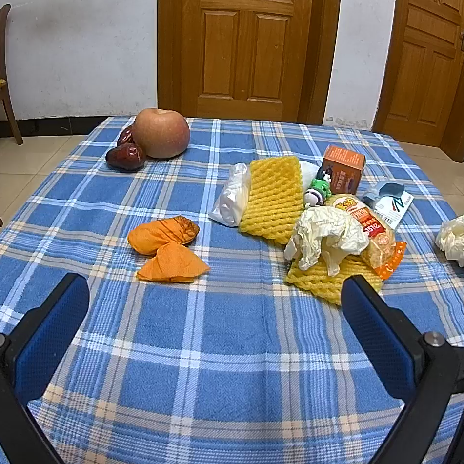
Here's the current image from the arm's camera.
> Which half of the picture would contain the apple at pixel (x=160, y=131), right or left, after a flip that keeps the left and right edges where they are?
left
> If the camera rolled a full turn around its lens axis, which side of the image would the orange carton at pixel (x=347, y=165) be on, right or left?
right
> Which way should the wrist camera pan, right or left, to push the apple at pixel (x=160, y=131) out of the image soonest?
right
